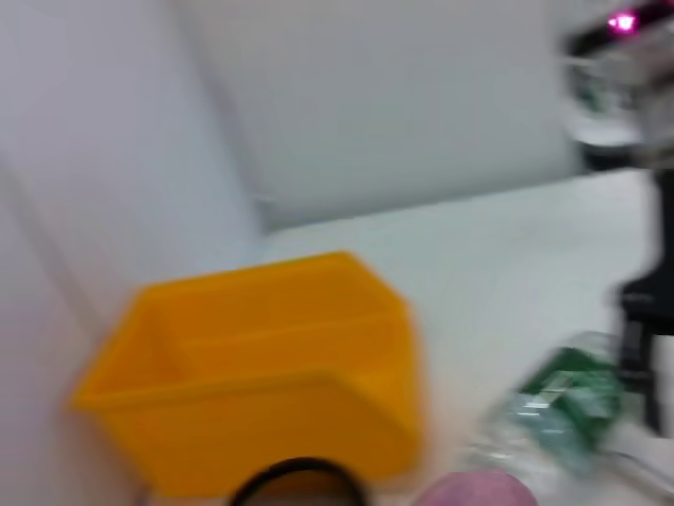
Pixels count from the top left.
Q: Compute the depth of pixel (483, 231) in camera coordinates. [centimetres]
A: Around 70.2cm.
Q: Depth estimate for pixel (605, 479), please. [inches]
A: About 16.1in from the camera.
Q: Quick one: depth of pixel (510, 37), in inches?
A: Roughly 27.6in from the viewpoint.
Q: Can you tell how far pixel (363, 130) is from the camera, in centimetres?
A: 78.5cm.
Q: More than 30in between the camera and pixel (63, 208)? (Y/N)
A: N
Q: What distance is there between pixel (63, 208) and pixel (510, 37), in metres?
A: About 0.495m.
